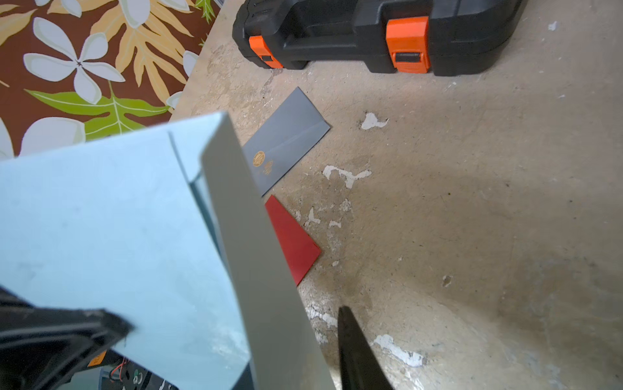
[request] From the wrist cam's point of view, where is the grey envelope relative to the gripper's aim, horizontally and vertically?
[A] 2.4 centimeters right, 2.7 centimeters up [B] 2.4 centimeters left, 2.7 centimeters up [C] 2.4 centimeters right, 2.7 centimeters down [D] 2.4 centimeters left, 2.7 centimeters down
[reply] B
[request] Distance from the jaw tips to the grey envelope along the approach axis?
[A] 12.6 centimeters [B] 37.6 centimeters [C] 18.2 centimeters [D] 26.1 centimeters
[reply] D
